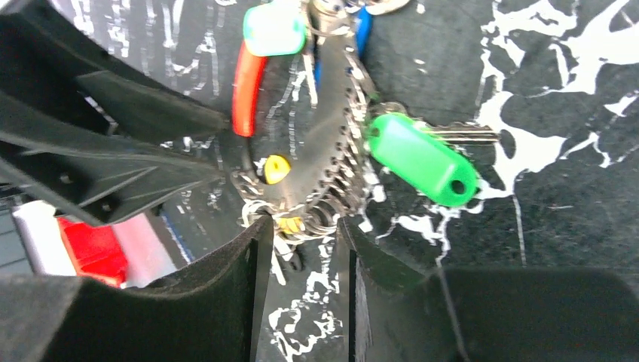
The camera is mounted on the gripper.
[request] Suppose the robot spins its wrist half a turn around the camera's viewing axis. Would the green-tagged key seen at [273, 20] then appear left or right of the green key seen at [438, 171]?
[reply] right
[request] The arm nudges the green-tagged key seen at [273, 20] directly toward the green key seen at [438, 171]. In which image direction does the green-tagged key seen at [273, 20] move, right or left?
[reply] right
